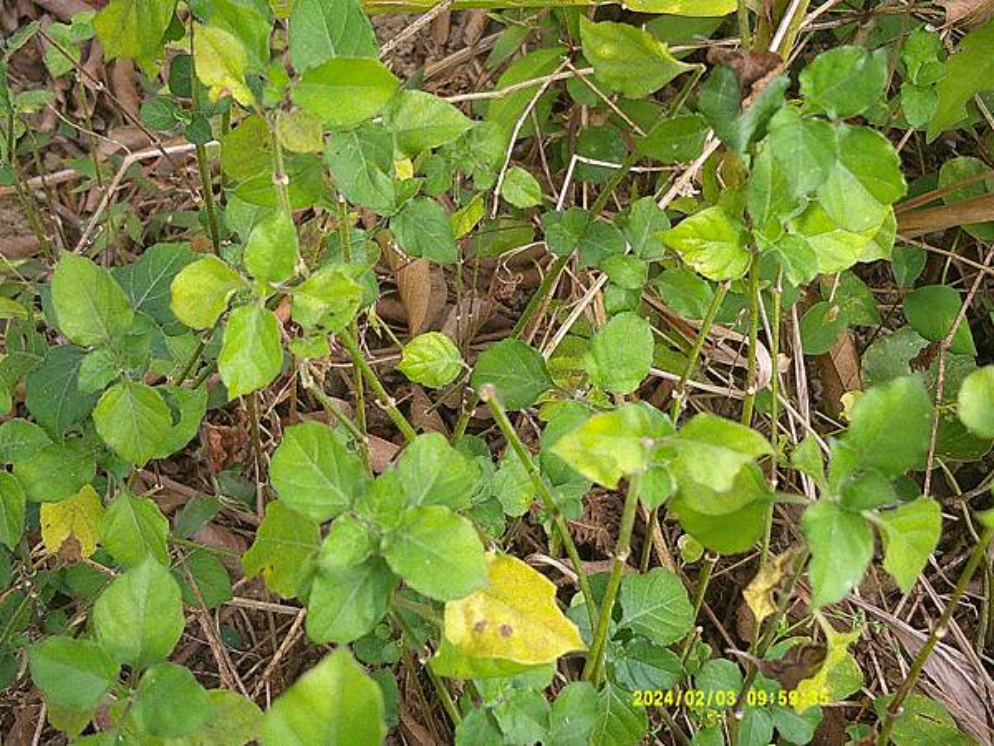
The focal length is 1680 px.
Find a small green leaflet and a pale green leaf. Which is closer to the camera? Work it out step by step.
Small green leaflet: pixel (431, 360), depth ≈ 108.5 cm
Pale green leaf: pixel (250, 350), depth ≈ 87.5 cm
Depths: 87.5 < 108.5
Closer to the camera: pale green leaf
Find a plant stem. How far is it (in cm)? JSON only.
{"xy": [542, 493], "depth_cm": 90.4}
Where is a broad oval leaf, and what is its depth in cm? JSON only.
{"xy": [139, 615], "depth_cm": 88.4}
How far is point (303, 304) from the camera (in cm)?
89.3
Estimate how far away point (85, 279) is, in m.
0.965
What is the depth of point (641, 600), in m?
1.056
